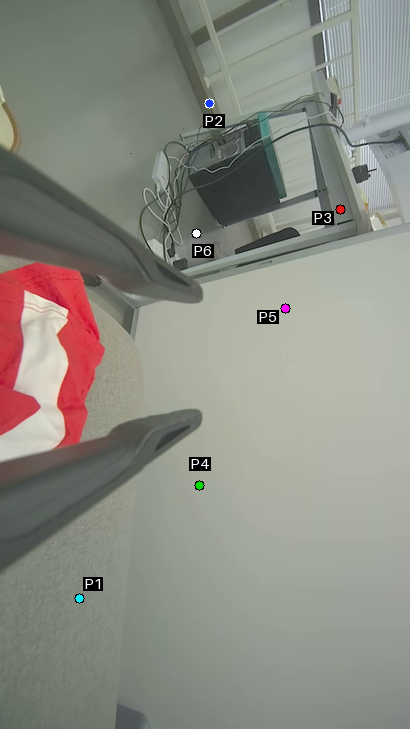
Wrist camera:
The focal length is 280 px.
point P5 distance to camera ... 66.9 centimeters
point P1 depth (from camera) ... 25.3 centimeters
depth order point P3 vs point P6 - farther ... point P6
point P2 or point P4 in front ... point P4
